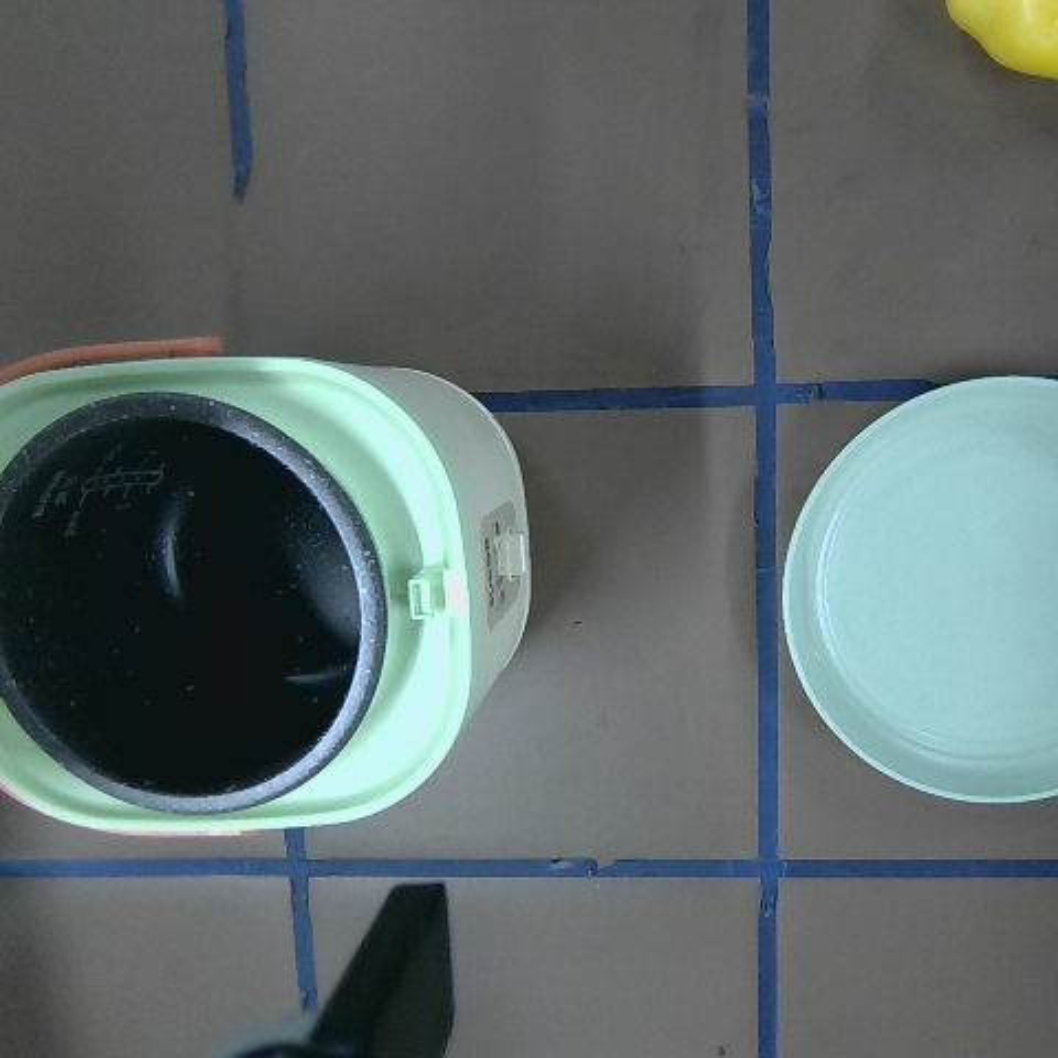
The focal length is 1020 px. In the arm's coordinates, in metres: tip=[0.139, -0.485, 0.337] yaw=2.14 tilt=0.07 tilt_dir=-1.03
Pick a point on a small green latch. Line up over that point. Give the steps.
Small green latch: pixel (424, 591)
Spot straight below the gripper: (748, 584)
Error right in the image ≈ -0.103 m
Error up in the image ≈ 0.026 m
Image right, in the arm's axes = (cos(yaw), sin(yaw)) = (cos(2.14), sin(2.14)) = (-0.539, 0.842)
Image up, in the arm's axes = (-sin(yaw), cos(yaw)) = (-0.842, -0.539)
Move = error right × image right + error up × image up = -0.103 × (-0.539, 0.842) + 0.026 × (-0.842, -0.539) = (0.034, -0.101) m
Target = tip + move = (0.139, -0.485) + (0.034, -0.101) = (0.173, -0.586) m
Distance to move = √(0.034² + (-0.101)²) = 0.107 m
Already lined up (within 0.02 m)? 0.107 ≥ 0.02, so no
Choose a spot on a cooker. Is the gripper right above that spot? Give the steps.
Cooker: pixel (461, 474)
Spot straight below the gripper: (748, 584)
Error right in the image ≈ -0.101 m
Error up in the image ≈ 0.061 m
Image right, in the arm's axes = (cos(yaw), sin(yaw)) = (cos(2.14), sin(2.14)) = (-0.539, 0.842)
Image up, in the arm's axes = (-sin(yaw), cos(yaw)) = (-0.842, -0.539)
Move = error right × image right + error up × image up = -0.101 × (-0.539, 0.842) + 0.061 × (-0.842, -0.539) = (0.003, -0.118) m
Target = tip + move = (0.139, -0.485) + (0.003, -0.118) = (0.142, -0.603) m
Distance to move = √(0.003² + (-0.118)²) = 0.118 m
Lined up (within 0.02 m)? 0.118 ≥ 0.02, so no
